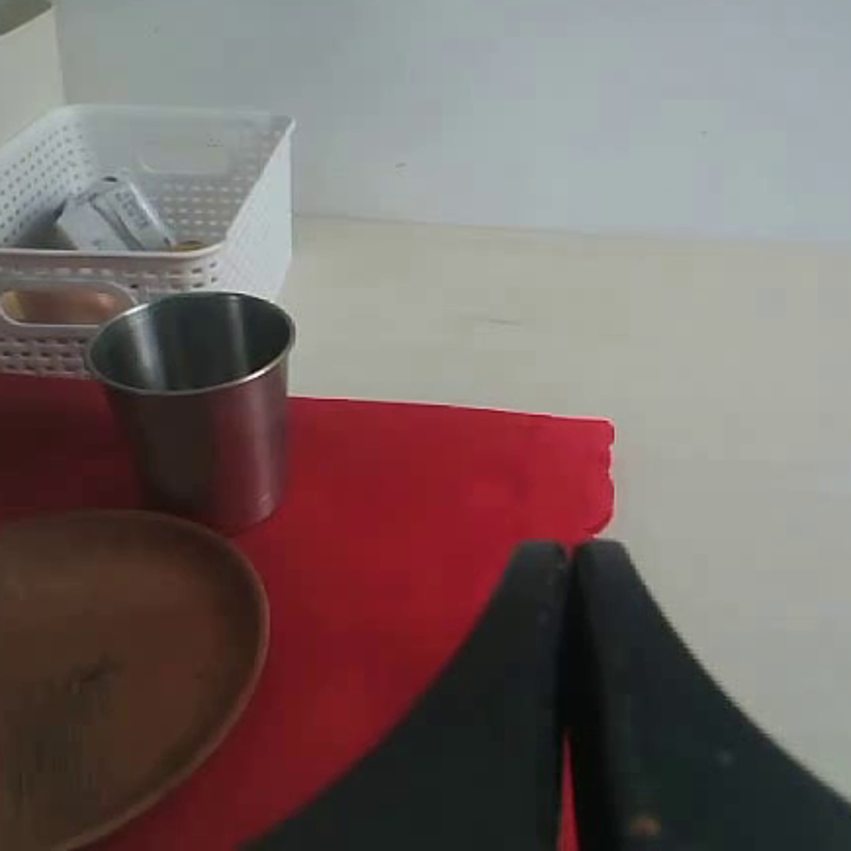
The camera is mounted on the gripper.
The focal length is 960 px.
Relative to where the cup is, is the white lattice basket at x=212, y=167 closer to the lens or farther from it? farther
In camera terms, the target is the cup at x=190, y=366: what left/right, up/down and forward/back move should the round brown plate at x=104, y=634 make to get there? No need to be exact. right 3 mm, up 93 mm, forward 70 mm
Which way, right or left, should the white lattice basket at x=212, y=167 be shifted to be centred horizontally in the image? right
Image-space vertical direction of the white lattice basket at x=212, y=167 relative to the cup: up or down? up
